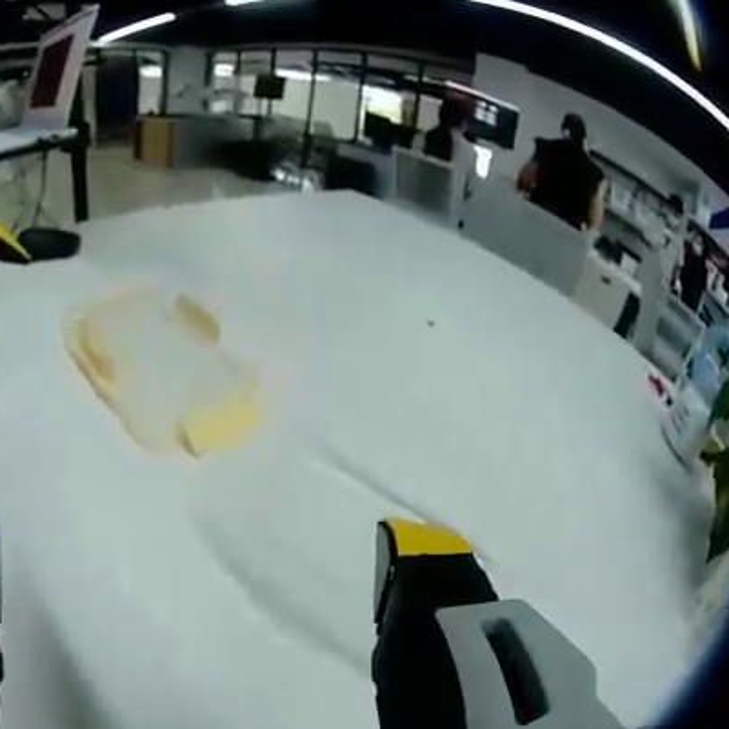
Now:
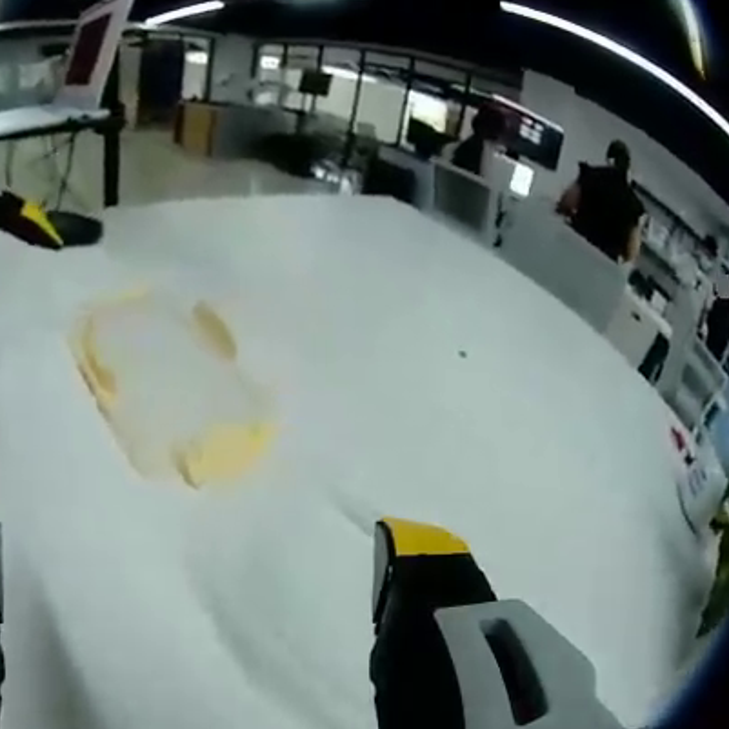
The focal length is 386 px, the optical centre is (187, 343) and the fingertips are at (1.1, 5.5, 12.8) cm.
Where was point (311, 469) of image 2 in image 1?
[301, 433]
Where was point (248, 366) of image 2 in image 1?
[232, 347]
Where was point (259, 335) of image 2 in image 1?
[240, 319]
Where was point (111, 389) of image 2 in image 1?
[110, 377]
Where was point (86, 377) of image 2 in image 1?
[84, 369]
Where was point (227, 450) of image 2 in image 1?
[222, 422]
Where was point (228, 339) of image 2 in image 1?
[211, 324]
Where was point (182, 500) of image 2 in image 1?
[184, 469]
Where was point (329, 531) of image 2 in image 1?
[325, 485]
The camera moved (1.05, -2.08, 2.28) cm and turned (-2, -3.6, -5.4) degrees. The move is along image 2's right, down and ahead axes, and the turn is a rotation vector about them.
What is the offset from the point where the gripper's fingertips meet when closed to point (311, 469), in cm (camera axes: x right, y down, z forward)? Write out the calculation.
Same point in image 1: (301, 433)
Lens distortion: too large to triangulate
Depth by eye: about 23.5 cm
Right of the camera: about 8.2 cm
Down from the camera: about 8.3 cm
Offset = (right, down, depth) - fingertips = (8.2, 8.3, 23.5) - (1.1, 5.5, 12.8) = (7.1, 2.8, 10.7) cm
Between the fingers? no
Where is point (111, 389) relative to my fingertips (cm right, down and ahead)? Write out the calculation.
Same point in image 1: (110, 377)
Lens distortion: small
Corrected for the turn = (110, 377) rotated by (2, 3.6, 5.4) degrees = (133, 357)
Parallax in y = 357 - 389 = -32 px
Pixels from centre = 357 - 343 = 14 px
Depth = (focal length * move down - pixels from centre * move ahead) / parallax = (386 * (-2.08) - 14 * 2.28) / (-32) = (-802.88 - 31.92) / (-32) = -834.8 / (-32) = 26.1 cm
Right of the camera = (x - centre x) * depth / focal length = (111 - 187) * 26.1 / 386 = -5.1 cm
Down from the camera = (y - centre y) * depth / focal length = (389 - 343) * 26.1 / 386 = 3.1 cm
Offset = (right, down, depth) - fingertips = (-5.1, 3.1, 26.1) - (1.1, 5.5, 12.8) = (-6.2, -2.4, 13.3) cm
Between the fingers? no
